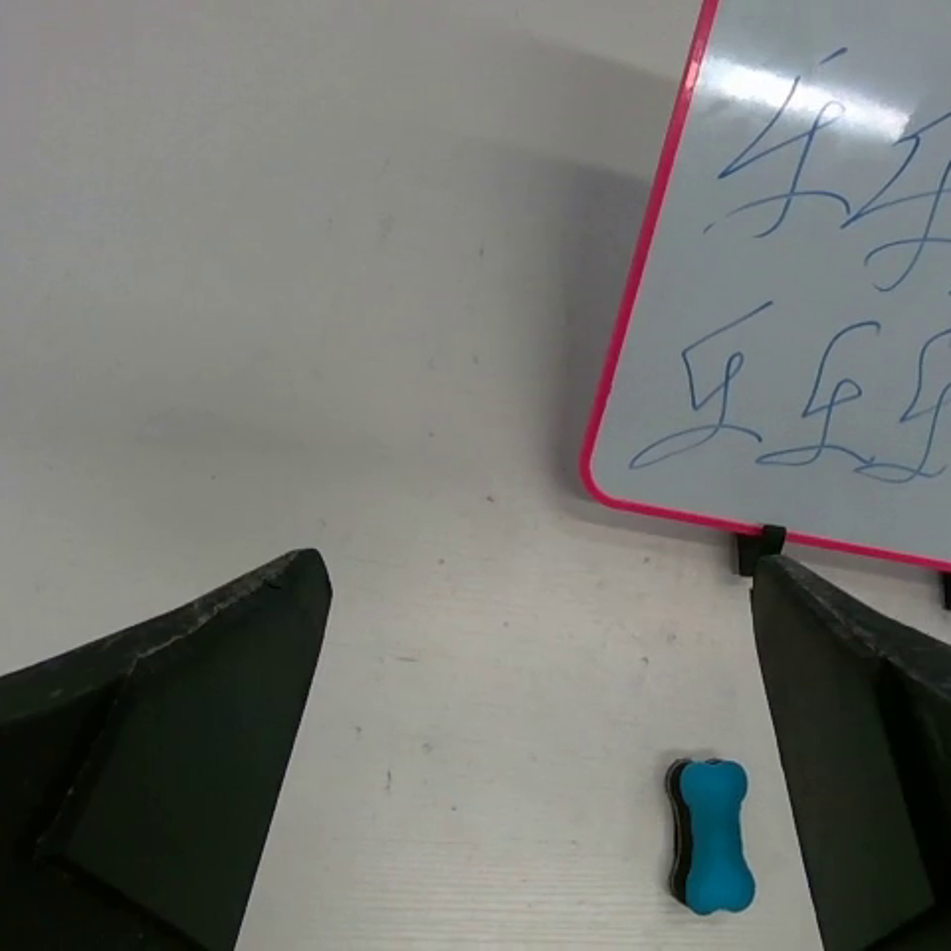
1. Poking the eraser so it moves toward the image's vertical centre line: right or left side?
right
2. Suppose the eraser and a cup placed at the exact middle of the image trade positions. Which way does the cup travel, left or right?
right
